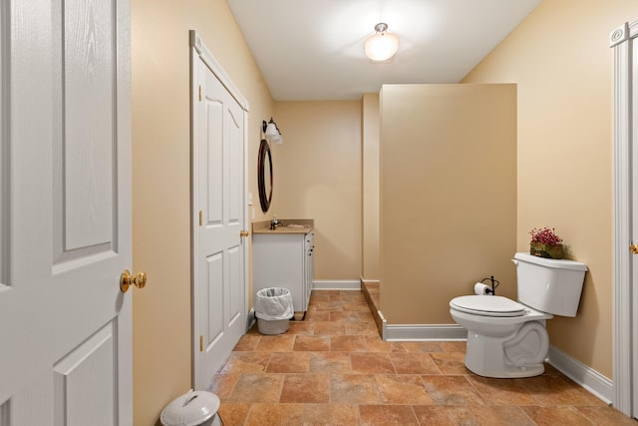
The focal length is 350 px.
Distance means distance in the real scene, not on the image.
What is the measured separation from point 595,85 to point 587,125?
22 centimetres

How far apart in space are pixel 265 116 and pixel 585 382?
364cm

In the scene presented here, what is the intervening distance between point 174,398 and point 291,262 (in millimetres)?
1770

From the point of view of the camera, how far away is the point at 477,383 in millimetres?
2148

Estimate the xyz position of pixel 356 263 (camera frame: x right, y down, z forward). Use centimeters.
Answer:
(50, 68, 468)

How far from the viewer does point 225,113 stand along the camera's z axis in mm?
2436

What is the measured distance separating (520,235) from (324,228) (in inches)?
96.8

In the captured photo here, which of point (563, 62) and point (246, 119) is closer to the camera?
point (563, 62)

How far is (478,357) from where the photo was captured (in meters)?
2.26

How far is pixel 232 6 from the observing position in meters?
2.54

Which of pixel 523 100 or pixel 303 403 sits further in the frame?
pixel 523 100

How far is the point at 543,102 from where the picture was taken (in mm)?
2455

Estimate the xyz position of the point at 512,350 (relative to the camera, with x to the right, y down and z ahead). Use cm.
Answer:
(125, 89, 224)

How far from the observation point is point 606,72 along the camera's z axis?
1.92 m

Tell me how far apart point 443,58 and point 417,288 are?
2229 millimetres

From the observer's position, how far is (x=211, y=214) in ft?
7.11

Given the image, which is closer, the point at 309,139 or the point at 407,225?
the point at 407,225

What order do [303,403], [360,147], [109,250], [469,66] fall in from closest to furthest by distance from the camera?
[109,250] → [303,403] → [469,66] → [360,147]

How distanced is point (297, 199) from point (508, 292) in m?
2.75

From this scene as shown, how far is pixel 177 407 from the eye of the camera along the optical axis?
1.44 metres

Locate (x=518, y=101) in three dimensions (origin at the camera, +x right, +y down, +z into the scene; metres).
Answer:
(1.60, -0.89, 2.78)

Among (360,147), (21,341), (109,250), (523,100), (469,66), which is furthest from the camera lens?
(360,147)

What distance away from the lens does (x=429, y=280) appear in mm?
2883
